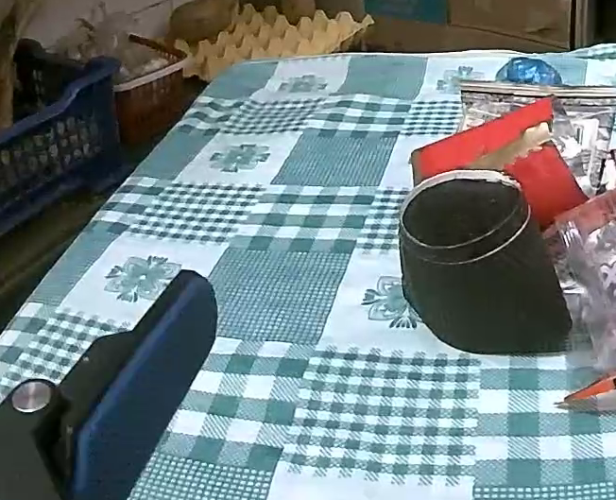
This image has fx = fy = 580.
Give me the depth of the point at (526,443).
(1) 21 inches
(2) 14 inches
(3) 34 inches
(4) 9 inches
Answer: (4) 9 inches
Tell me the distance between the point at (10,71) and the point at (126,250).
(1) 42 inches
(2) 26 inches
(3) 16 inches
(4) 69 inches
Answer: (3) 16 inches
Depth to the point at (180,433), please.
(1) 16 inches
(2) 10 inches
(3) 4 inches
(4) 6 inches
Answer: (2) 10 inches
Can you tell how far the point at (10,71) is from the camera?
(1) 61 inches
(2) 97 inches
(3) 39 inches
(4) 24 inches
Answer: (4) 24 inches
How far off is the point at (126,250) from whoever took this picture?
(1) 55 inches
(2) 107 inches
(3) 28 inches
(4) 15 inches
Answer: (4) 15 inches
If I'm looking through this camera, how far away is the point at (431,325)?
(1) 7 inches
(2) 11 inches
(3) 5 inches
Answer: (2) 11 inches
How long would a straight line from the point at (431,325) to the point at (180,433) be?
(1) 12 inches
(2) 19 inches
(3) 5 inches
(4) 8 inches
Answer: (3) 5 inches
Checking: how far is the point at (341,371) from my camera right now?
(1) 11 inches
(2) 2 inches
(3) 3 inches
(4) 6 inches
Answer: (1) 11 inches
